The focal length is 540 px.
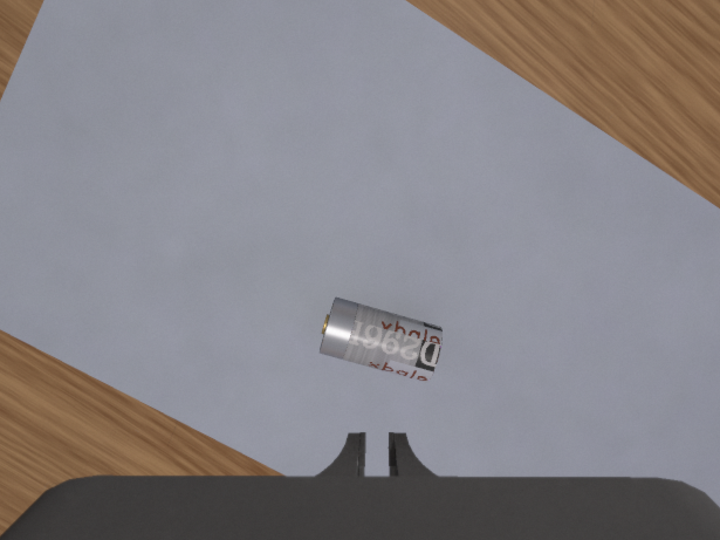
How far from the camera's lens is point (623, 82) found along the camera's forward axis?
0.232 m

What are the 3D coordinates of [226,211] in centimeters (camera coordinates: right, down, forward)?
(-6.0, -2.6, 24.6)

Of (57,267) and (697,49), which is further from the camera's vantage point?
(57,267)

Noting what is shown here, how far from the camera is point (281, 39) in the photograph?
0.757 ft

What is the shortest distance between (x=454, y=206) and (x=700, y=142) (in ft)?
0.368

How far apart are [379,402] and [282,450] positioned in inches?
2.14

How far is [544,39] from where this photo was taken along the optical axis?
9.02 inches

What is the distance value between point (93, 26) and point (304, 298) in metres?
0.144

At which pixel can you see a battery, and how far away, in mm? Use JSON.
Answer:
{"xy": [381, 340], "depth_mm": 231}

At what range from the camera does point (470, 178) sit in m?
0.241

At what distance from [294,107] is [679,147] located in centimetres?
17.1

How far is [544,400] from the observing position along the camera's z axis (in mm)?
262

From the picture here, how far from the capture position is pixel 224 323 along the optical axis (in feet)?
0.843

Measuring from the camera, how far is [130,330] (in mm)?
259

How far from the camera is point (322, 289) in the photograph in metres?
0.253

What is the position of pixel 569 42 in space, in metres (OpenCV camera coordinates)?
(0.089, -0.096, 0.229)
